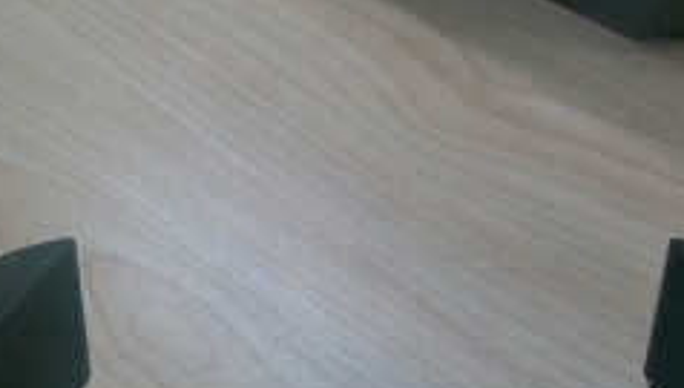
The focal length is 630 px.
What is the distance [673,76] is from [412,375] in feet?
0.38

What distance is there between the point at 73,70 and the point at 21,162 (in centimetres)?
3.3

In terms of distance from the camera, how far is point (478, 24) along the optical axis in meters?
0.19

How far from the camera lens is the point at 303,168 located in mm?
156

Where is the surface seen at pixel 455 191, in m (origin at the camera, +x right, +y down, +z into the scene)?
(0.027, -0.001, 0.154)

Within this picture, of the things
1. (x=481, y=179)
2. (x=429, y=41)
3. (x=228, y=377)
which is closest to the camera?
(x=228, y=377)

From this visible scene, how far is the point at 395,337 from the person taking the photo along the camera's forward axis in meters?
0.13

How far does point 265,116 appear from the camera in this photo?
165mm

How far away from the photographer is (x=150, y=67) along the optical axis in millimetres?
175

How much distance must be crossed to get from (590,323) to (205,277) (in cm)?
8.4

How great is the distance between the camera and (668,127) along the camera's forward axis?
0.17 meters

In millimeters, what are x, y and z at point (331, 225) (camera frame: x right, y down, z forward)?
(-3, 8, 147)

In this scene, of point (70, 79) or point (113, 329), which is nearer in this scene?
point (113, 329)

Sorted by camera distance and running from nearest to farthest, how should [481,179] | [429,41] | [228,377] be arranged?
1. [228,377]
2. [481,179]
3. [429,41]

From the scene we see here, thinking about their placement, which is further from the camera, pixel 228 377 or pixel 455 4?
pixel 455 4

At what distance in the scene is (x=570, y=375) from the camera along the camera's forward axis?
12.9 cm

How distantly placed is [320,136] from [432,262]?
0.146 feet

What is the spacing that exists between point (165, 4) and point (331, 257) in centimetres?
10.1

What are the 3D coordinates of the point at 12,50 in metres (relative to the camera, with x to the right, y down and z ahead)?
(-0.095, -0.042, 0.178)

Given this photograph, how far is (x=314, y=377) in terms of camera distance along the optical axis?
12.7 centimetres

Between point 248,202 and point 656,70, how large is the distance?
4.69 inches

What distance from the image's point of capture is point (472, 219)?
0.488 ft

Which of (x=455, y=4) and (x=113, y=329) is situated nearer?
(x=113, y=329)
